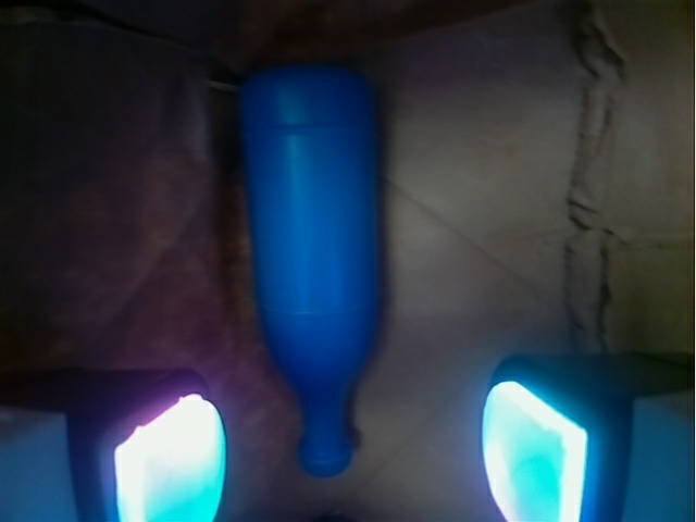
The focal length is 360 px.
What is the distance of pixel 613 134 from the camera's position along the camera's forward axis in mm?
95

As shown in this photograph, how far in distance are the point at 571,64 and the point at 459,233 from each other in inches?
2.30

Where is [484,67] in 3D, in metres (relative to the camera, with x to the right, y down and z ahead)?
(0.047, -0.061, 0.106)

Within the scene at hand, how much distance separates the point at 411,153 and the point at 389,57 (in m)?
0.033

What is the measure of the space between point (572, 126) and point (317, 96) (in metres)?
0.074

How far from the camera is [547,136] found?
102mm

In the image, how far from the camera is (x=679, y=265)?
0.092m

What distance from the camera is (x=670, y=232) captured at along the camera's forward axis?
9.2cm

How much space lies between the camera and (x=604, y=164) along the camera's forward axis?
0.097 meters

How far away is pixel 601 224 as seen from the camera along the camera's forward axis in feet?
0.326

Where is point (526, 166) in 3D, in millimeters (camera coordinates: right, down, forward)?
(59, -30, 105)

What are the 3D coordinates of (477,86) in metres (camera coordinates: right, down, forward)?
(0.046, -0.055, 0.108)

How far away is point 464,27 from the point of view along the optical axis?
4.21 inches

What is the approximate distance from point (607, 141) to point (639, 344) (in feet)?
0.196

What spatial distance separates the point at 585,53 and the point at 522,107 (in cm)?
2.3

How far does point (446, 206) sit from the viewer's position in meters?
0.116

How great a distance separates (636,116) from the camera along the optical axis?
92mm
